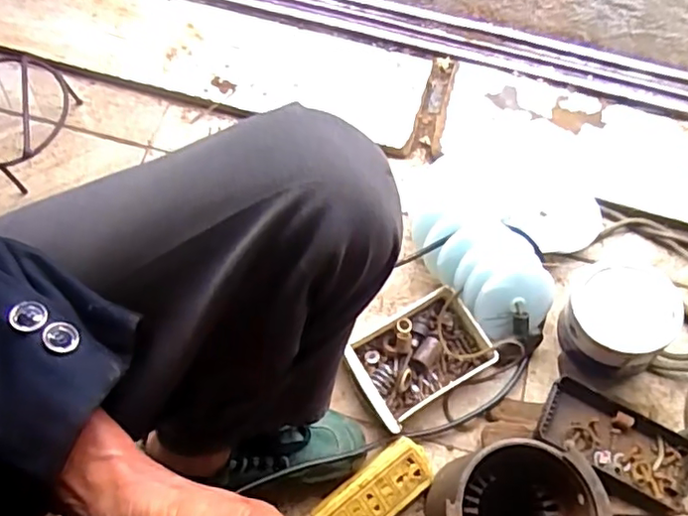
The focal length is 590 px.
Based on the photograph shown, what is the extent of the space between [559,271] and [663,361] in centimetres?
17.7

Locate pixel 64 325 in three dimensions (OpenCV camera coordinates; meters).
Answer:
(-0.150, 0.036, 0.313)

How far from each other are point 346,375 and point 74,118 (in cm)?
58.9

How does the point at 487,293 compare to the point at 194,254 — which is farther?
the point at 487,293

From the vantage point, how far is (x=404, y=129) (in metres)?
0.93

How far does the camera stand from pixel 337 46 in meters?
0.99

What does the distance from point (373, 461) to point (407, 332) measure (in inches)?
6.51

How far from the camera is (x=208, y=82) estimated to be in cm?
94.1

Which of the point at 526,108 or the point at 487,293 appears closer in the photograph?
the point at 487,293

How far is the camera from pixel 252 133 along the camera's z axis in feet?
1.06

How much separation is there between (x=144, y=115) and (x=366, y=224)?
2.401 feet

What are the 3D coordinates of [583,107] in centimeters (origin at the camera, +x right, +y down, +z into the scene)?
(38.6, -24.2, 95.2)

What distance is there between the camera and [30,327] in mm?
308

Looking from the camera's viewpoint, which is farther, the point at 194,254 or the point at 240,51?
the point at 240,51

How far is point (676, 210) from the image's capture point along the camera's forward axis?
88.6 cm

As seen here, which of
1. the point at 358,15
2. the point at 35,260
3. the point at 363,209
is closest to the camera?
the point at 363,209

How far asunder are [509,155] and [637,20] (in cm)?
37.4

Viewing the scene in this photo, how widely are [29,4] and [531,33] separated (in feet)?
2.83

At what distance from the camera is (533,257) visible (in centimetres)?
77.0

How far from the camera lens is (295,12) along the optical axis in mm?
1011

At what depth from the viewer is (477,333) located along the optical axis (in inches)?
30.31

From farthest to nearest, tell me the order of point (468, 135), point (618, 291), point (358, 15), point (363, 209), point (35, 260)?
point (358, 15) > point (468, 135) > point (618, 291) > point (35, 260) > point (363, 209)

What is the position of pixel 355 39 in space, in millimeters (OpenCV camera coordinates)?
(20, -370, 994)
